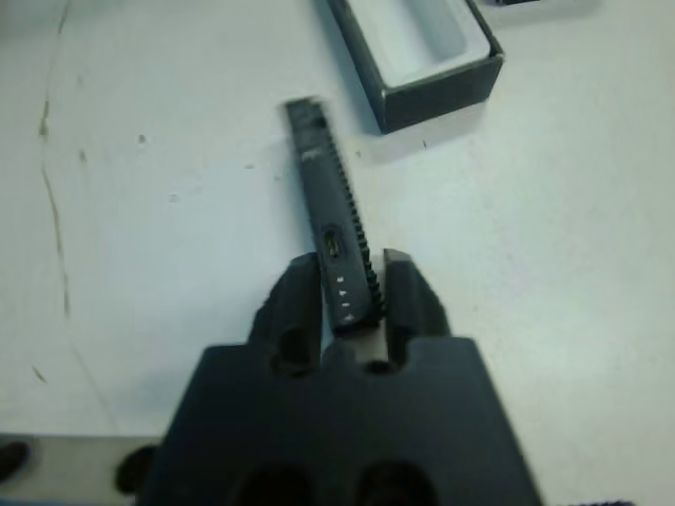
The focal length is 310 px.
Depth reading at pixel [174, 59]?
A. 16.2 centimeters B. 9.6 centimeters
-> A
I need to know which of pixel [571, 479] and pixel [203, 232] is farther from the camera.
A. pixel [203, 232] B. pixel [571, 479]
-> A
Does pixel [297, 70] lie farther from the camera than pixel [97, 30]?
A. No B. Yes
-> A
